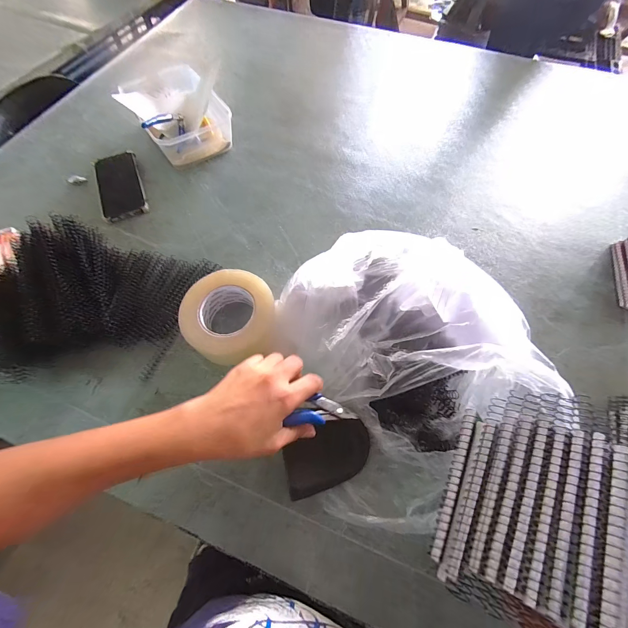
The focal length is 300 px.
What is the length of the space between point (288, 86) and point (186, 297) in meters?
0.687

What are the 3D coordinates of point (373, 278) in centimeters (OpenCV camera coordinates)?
(8.0, -4.8, 40.1)

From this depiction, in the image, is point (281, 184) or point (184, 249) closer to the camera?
point (184, 249)

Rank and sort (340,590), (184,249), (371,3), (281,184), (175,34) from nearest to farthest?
(340,590) → (184,249) → (281,184) → (175,34) → (371,3)

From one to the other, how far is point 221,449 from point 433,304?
0.821ft

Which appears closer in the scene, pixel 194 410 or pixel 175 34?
pixel 194 410

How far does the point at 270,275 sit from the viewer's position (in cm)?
50.3

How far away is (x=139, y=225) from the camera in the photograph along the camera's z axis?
1.822 feet

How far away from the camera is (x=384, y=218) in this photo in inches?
21.91

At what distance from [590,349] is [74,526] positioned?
1533mm

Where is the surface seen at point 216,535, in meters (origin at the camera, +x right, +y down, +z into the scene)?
(-0.118, 0.268, 0.363)

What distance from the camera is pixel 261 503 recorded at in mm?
364

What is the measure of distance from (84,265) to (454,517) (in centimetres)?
52.5

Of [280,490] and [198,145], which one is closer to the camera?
[280,490]

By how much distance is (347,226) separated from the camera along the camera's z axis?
0.553 metres

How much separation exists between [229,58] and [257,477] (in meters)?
1.041

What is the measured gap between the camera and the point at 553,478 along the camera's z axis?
233 mm

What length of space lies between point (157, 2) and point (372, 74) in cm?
150.9

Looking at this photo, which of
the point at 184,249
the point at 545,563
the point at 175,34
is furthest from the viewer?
the point at 175,34

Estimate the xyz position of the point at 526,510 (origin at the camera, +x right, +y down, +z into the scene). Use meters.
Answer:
(0.163, 0.151, 0.229)

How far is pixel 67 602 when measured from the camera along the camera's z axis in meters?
0.993

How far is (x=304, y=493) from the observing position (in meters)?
0.349

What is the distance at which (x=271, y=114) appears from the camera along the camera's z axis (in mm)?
723
